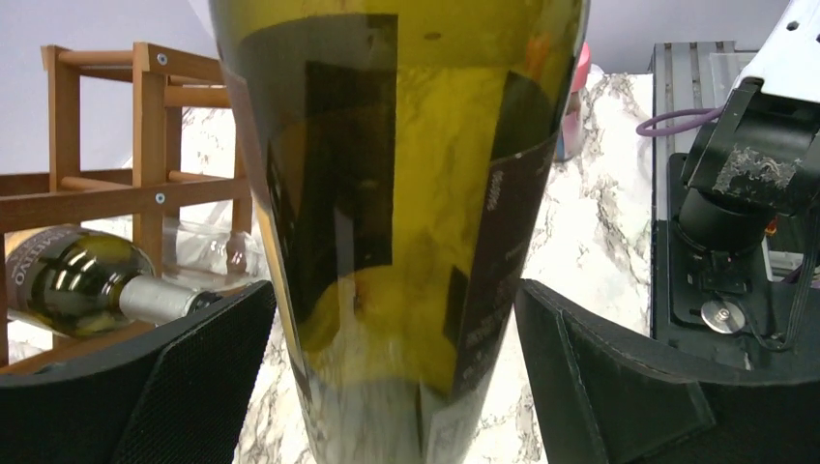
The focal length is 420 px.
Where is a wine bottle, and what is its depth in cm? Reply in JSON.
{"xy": [83, 287], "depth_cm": 27.1}
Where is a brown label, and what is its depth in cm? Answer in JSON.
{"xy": [519, 171], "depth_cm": 8.7}
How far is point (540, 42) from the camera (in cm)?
7.3
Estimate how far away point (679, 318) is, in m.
0.340
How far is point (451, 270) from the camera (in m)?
0.095
